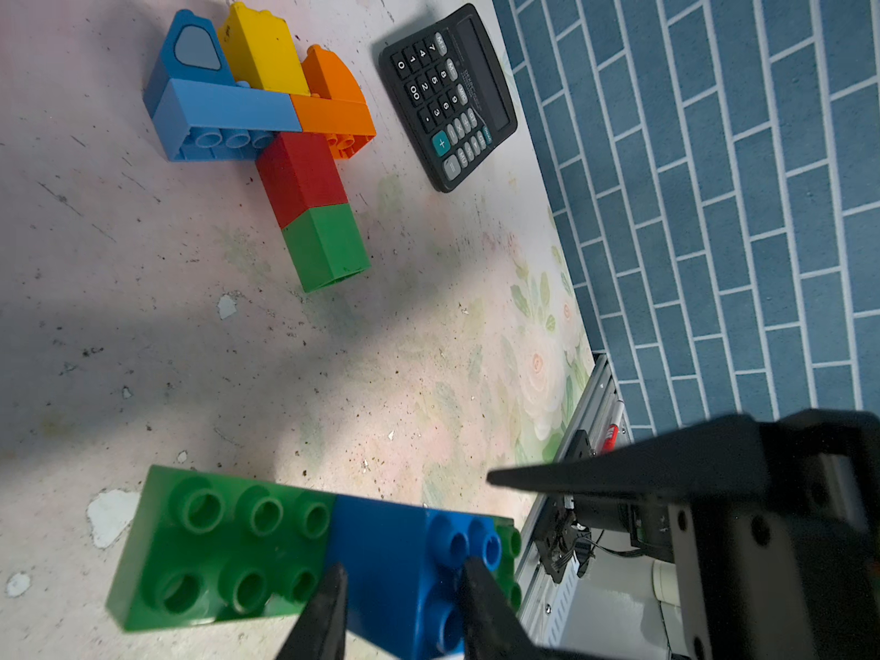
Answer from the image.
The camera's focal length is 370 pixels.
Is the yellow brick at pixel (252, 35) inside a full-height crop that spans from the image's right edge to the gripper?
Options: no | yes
no
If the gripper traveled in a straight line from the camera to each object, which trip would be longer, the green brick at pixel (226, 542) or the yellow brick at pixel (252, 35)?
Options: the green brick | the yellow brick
the yellow brick
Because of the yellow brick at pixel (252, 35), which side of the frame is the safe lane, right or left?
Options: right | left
right
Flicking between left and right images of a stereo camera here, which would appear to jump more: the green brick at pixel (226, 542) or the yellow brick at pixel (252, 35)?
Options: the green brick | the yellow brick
the green brick
